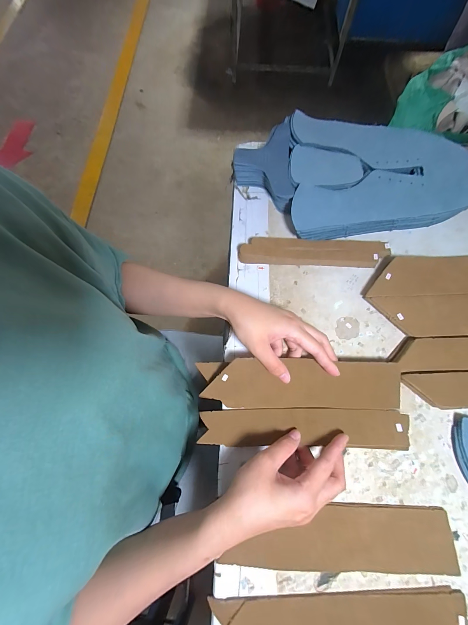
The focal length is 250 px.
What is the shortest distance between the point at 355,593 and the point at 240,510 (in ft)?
0.52

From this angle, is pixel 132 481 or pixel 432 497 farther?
pixel 432 497

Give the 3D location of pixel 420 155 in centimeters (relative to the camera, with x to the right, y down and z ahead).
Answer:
(28.7, -24.1, 38.5)

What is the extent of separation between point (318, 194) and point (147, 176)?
67.04 inches

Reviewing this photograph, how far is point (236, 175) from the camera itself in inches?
15.90

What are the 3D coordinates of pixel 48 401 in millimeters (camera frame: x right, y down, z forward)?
(-118, 57, 159)

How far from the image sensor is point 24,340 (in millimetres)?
150

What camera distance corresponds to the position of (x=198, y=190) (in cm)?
156.2

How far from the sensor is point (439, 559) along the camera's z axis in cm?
25.5

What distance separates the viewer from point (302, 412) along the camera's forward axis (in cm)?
29.5

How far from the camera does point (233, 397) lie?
0.984 ft

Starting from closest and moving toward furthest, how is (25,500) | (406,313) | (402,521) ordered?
(25,500) → (402,521) → (406,313)

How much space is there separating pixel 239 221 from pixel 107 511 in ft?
1.22

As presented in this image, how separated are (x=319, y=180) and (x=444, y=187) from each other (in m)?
0.18

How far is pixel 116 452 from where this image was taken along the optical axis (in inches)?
7.87

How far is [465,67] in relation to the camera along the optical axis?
2.578ft

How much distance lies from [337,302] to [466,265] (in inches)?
7.53

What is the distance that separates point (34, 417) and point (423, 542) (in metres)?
0.38

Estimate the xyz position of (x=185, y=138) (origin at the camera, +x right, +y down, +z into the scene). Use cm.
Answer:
(-32.5, -115.5, 166.9)

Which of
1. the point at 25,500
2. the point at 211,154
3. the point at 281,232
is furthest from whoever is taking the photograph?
the point at 211,154

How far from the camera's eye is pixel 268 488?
223 millimetres

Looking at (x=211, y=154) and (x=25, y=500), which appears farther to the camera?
(x=211, y=154)

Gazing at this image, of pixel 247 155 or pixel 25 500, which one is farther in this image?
pixel 247 155
